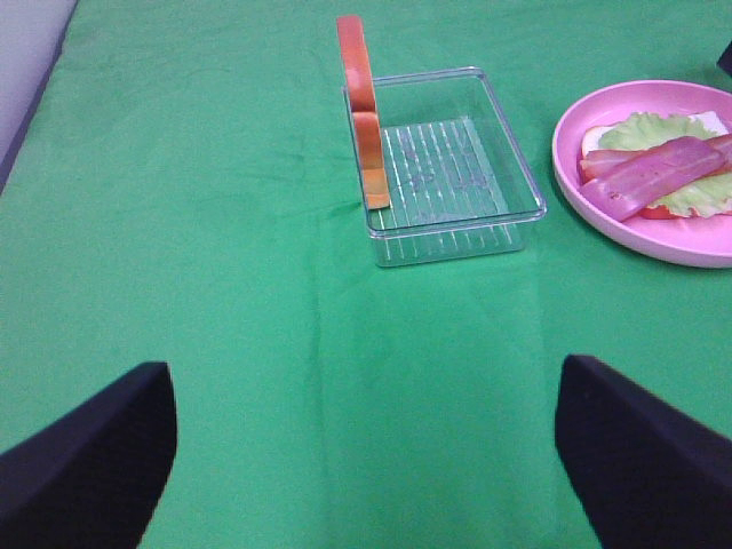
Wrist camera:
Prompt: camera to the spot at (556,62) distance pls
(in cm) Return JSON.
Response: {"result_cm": 60.9}

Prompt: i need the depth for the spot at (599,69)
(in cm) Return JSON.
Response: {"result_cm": 59.8}

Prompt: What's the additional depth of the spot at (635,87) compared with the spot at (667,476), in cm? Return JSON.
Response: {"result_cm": 44.4}

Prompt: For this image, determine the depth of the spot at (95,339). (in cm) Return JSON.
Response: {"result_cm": 41.8}

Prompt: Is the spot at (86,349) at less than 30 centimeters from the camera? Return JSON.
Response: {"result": false}

